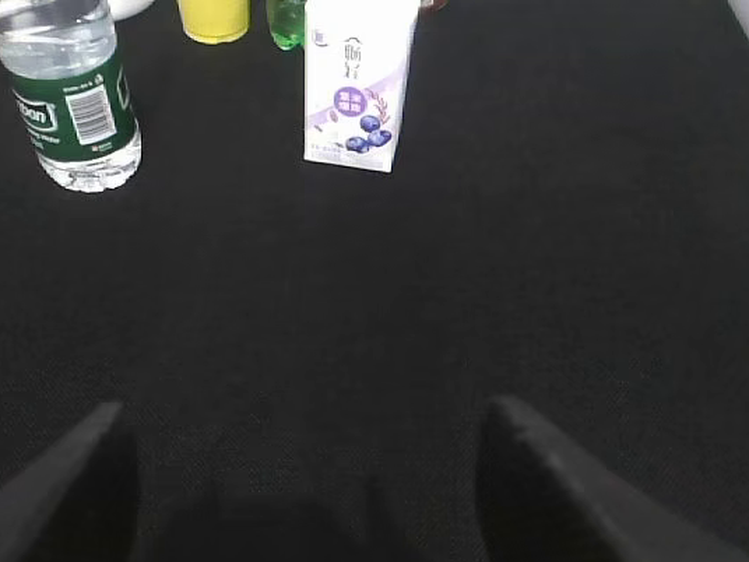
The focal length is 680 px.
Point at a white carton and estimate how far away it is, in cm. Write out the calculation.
Location: (358, 38)
Edges: (305, 82), (404, 86)
Apparent size = sqrt((404 - 305)^2 + (86 - 82)^2) = 99 px
Actual size: about 5.2 cm
Depth = focal length * actual size / apparent size = 680 * 5.2 / 99 = 35.7 cm
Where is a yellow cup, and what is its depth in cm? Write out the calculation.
Location: (211, 21)
Edges: (183, 22), (248, 22)
Apparent size = 248 - 183 = 65 px
Actual size: about 4.3 cm
Depth = focal length * actual size / apparent size = 680 * 4.3 / 65 = 45.0 cm
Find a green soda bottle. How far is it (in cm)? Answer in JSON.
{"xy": [285, 31], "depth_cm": 46.2}
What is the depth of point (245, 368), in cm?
30.9
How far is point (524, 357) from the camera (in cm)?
31.2
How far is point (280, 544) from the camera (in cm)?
26.2
